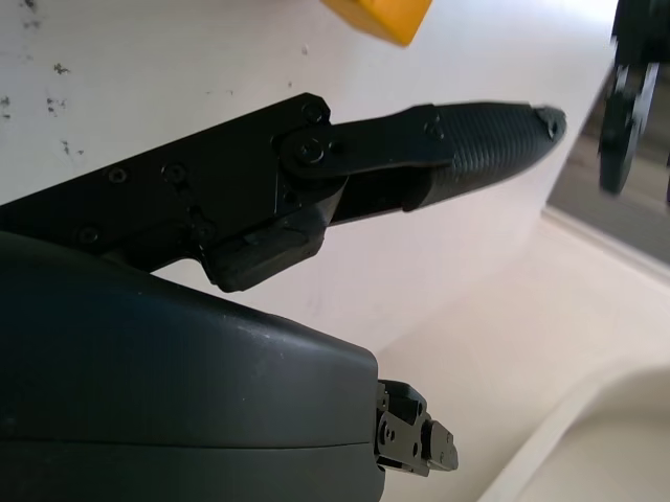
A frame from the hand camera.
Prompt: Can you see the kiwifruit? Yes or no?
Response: no

